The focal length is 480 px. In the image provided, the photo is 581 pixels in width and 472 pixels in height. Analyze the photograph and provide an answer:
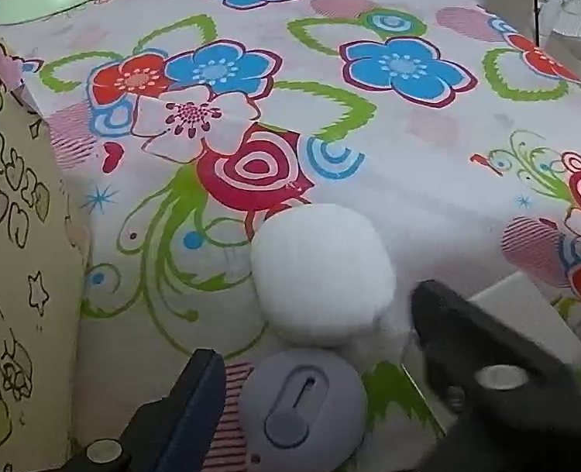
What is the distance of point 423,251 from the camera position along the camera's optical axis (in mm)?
180

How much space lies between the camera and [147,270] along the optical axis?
18.0 centimetres

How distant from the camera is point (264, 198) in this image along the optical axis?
0.657 ft

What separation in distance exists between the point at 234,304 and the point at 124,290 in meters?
0.044

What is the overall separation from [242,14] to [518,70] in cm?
20.2

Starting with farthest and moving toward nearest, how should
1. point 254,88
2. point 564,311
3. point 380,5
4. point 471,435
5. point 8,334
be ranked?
point 380,5 > point 254,88 > point 564,311 > point 8,334 > point 471,435

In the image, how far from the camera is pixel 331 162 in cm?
21.4

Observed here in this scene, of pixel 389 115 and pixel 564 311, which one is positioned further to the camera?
pixel 389 115

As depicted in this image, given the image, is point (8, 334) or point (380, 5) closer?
point (8, 334)

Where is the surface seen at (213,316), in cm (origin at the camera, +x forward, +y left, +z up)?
(16.6, 2.8, -2.8)

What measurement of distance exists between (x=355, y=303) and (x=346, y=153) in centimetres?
9.1

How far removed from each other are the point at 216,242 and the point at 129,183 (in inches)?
2.27

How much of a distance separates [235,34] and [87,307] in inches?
8.46

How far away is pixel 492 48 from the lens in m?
0.292

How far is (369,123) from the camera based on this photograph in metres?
0.233

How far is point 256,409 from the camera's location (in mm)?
134

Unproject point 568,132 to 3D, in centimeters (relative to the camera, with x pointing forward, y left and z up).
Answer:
(23.0, -15.4, 5.8)

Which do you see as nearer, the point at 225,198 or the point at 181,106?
the point at 225,198

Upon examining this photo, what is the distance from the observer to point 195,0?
351mm

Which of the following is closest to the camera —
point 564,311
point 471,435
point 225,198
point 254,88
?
point 471,435

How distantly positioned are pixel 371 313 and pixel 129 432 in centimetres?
8.7

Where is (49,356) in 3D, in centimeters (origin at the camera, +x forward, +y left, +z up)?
(12.7, 7.3, -3.6)

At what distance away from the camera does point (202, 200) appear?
0.202 metres
